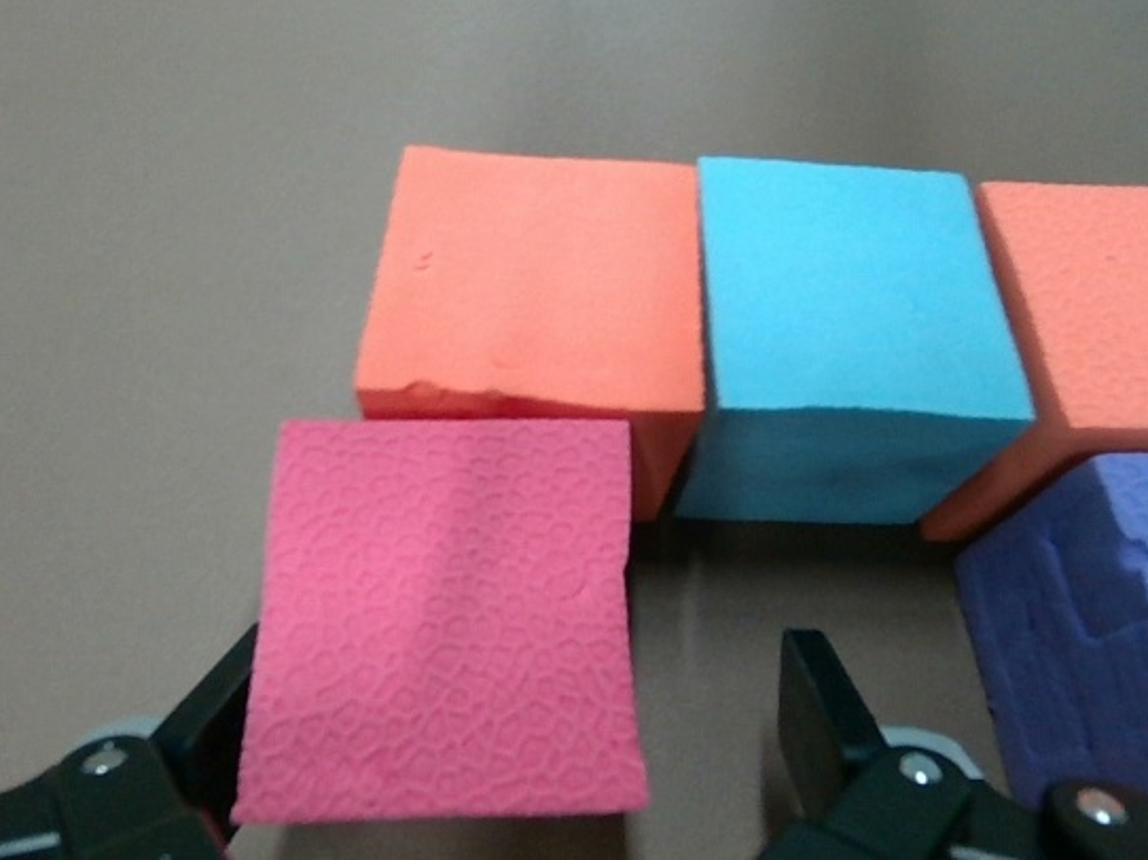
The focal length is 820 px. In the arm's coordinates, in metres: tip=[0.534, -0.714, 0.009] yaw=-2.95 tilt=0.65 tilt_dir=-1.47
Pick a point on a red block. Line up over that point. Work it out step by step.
Red block: at (443, 615)
Going straight down, the gripper lands at: (541, 671)
Error right in the image ~ -0.015 m
Error up in the image ~ -0.001 m
Image right, in the arm's axes = (cos(yaw), sin(yaw)) = (cos(-2.95), sin(-2.95)) = (-0.982, -0.190)
Image up, in the arm's axes = (-sin(yaw), cos(yaw)) = (0.190, -0.982)
Move = error right * image right + error up * image up = -0.015 * (-0.982, -0.190) + (-0.001) * (0.190, -0.982) = (0.015, 0.004) m
Target = tip + move = (0.534, -0.714) + (0.015, 0.004) = (0.549, -0.710) m
Length of the move = sqrt(0.015**2 + 0.004**2) = 0.016 m
Lined up to begin with (within 0.02 m)? 0.016 < 0.02, so yes
